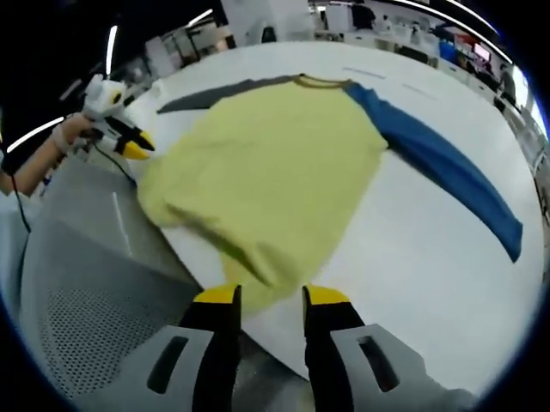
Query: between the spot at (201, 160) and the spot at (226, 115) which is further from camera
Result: the spot at (226, 115)
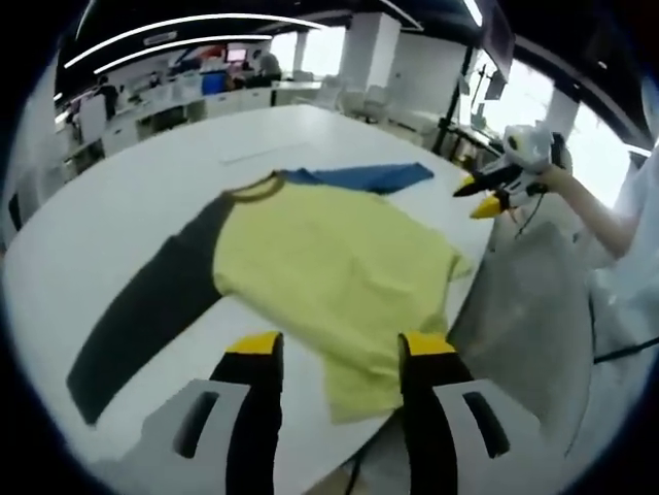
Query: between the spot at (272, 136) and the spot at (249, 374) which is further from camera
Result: the spot at (272, 136)
